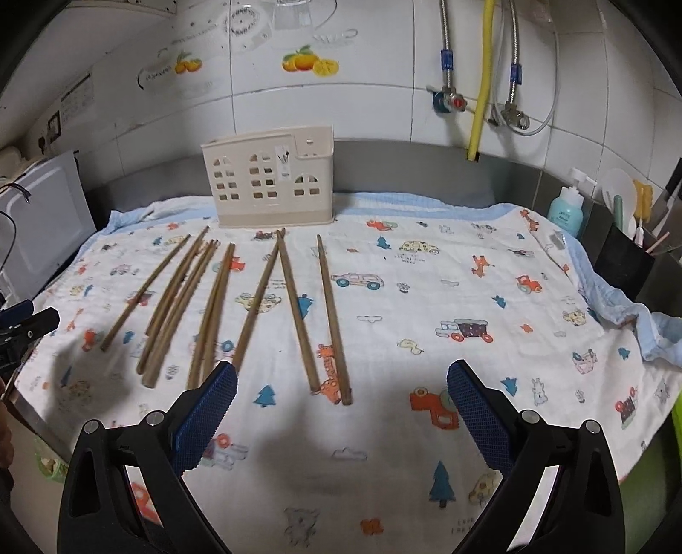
* **the tiled wall at (479, 85) vs the surface at (145, 407) farther:** the tiled wall at (479, 85)
* **the surface at (299, 246) depth estimate:** 0.341 m
* **viewer distance to the holder at (268, 177):** 0.339 m
* **the tiled wall at (479, 85) to the holder at (268, 177) straight line:** 0.425 m
* **closer: the surface at (464, 398) or the surface at (346, 413):** the surface at (464, 398)
* **camera range to the surface at (428, 336):** 0.224 m
* **lens-to-surface at (171, 300) distance:** 0.264 m
